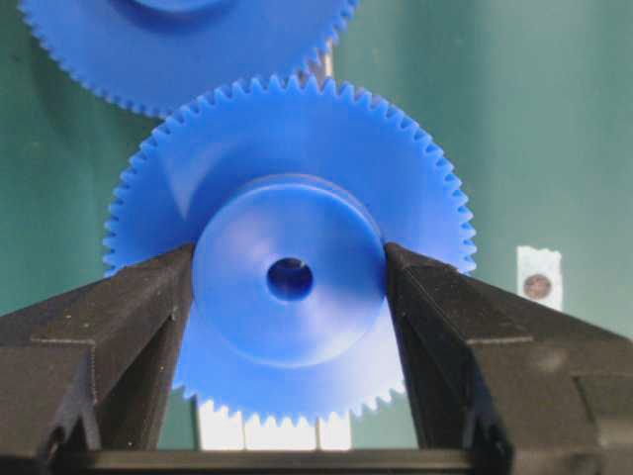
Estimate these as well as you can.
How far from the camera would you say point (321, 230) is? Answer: About 15.2 centimeters from the camera.
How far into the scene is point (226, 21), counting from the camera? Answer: Somewhere near 19.7 centimeters.
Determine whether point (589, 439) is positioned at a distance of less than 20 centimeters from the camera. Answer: yes
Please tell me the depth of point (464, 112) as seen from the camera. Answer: The depth is 24.8 centimeters.
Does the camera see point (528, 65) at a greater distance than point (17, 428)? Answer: yes
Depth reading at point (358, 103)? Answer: It's 15.9 centimeters away.
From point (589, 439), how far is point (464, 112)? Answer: Straight line: 18.9 centimeters.
